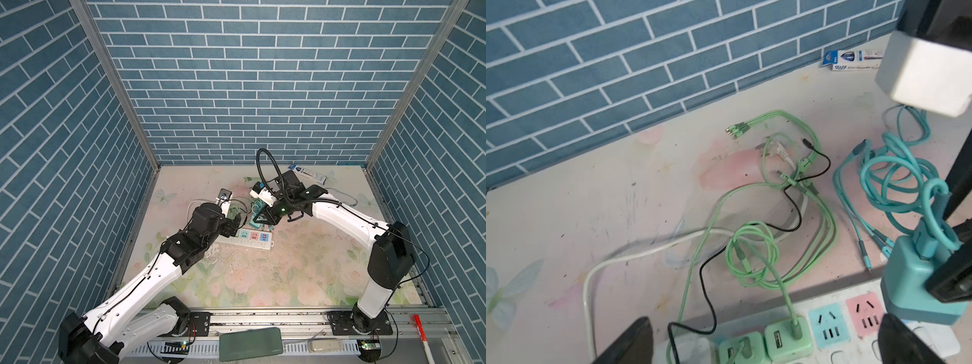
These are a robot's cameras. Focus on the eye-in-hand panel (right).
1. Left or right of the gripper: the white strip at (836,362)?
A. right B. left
A
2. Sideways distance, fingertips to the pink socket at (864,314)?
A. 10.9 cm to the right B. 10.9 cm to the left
A
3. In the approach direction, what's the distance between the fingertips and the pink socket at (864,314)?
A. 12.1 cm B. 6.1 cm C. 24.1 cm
A
